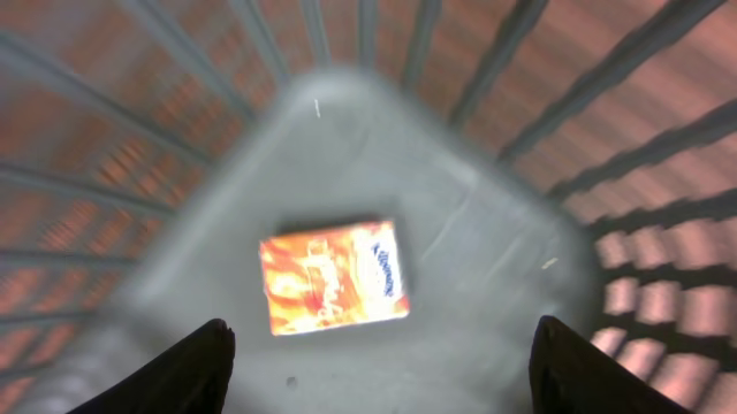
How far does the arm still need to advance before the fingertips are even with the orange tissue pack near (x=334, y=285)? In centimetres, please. 10.1 cm
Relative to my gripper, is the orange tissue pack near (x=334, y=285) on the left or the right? left
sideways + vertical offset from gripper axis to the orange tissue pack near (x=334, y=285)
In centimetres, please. 1.9 cm to the left, then 6.2 cm down
